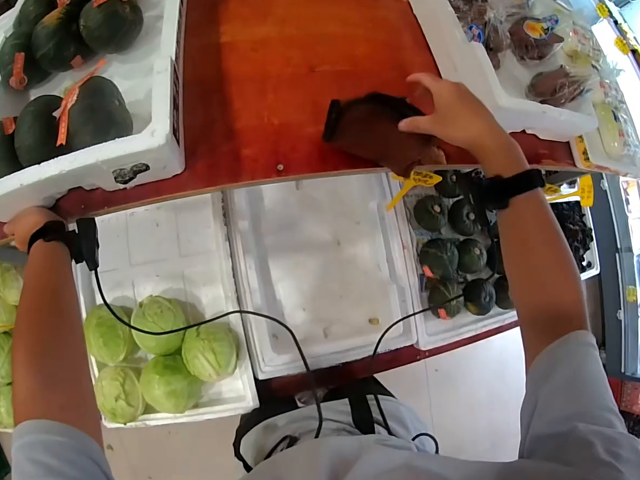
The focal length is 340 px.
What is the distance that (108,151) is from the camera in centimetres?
30.5

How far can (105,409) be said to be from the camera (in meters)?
0.592

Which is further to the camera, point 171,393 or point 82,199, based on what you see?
point 171,393

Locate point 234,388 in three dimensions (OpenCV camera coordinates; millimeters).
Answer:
(-223, 377, 781)

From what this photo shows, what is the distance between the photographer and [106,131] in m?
0.316

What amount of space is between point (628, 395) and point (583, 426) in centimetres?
250.5

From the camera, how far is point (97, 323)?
640mm

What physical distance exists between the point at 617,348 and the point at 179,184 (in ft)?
8.887

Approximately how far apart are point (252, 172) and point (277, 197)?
0.399m

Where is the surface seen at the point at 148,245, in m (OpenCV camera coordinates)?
(-0.446, 0.006, 0.791)

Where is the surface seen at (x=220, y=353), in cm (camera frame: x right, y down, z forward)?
(-21.5, 24.0, 67.1)

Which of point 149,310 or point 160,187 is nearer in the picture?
point 160,187

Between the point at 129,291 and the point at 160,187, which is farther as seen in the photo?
the point at 129,291

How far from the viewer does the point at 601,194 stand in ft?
5.502

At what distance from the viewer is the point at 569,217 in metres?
1.040

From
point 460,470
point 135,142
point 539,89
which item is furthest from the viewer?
point 539,89

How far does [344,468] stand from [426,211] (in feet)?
2.405

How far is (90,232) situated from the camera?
0.371 metres

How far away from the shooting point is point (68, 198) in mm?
380

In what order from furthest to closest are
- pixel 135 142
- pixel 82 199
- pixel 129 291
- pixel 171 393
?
pixel 129 291 → pixel 171 393 → pixel 82 199 → pixel 135 142

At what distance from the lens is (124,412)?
0.601 m

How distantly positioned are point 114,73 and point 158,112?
0.197m

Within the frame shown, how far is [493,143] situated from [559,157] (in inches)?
17.09
